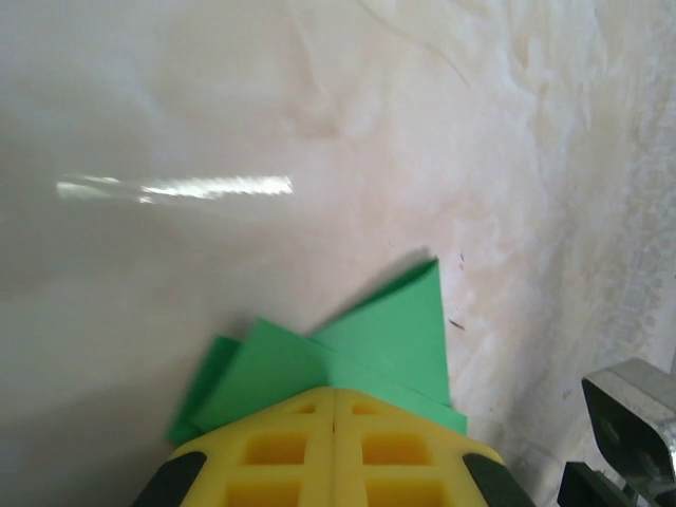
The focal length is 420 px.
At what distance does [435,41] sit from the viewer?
0.097 m

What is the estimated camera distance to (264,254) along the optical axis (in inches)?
2.91

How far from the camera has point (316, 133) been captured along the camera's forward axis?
7.7cm

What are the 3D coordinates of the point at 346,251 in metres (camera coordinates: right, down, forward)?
(0.003, -0.001, 0.089)

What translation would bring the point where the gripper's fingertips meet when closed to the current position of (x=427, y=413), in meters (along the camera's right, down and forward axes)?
(0.027, 0.011, 0.027)

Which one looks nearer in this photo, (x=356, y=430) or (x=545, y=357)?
(x=356, y=430)

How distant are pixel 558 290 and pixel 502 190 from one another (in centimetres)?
8.2

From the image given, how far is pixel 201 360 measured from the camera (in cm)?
6.9

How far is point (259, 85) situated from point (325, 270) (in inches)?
1.46

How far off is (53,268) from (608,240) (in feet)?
0.860

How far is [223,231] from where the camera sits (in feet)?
0.221

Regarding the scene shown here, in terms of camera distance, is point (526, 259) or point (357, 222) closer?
point (357, 222)

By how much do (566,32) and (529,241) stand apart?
0.075 metres

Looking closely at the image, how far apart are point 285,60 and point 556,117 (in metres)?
0.124

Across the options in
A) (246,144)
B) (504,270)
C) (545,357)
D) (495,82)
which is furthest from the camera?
(545,357)

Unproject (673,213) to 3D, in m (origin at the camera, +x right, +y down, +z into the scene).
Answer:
(0.296, -0.037, 0.355)

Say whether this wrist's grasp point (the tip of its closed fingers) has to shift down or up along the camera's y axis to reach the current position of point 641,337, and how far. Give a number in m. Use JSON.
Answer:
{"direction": "down", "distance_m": 0.036}

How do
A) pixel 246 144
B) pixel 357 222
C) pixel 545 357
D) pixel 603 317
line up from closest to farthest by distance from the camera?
pixel 246 144 < pixel 357 222 < pixel 545 357 < pixel 603 317

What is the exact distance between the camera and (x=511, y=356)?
0.164 metres

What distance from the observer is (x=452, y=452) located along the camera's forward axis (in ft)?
0.209

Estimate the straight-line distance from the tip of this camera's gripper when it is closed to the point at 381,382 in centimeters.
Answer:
1.5

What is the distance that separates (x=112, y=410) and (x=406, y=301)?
2.67 inches

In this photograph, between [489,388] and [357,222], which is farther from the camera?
[489,388]

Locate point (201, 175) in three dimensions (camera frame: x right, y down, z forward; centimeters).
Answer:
(-2.0, -1.2, 6.3)

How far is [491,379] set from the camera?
0.508ft

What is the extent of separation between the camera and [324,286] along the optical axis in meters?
0.086

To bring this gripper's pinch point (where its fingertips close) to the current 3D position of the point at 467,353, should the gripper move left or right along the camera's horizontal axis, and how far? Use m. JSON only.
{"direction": "right", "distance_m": 0.044}
